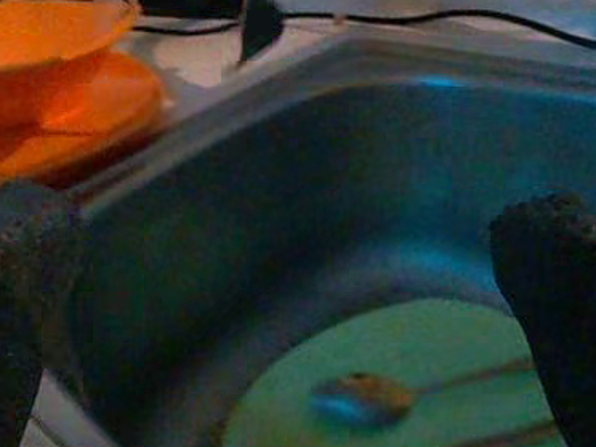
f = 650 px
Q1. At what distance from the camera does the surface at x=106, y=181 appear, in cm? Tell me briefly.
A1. The camera is separated from the surface at x=106, y=181 by 36.8cm.

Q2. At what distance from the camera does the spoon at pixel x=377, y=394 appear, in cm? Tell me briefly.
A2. The camera is separated from the spoon at pixel x=377, y=394 by 41.3cm.

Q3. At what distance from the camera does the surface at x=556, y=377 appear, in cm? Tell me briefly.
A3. The camera is separated from the surface at x=556, y=377 by 9.2cm.

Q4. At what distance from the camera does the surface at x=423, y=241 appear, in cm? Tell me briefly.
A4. The camera is separated from the surface at x=423, y=241 by 51.5cm.

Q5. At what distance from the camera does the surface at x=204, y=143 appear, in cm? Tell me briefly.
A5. The camera is separated from the surface at x=204, y=143 by 41.0cm.

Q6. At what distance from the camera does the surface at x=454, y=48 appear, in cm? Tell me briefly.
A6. The camera is separated from the surface at x=454, y=48 by 49.5cm.

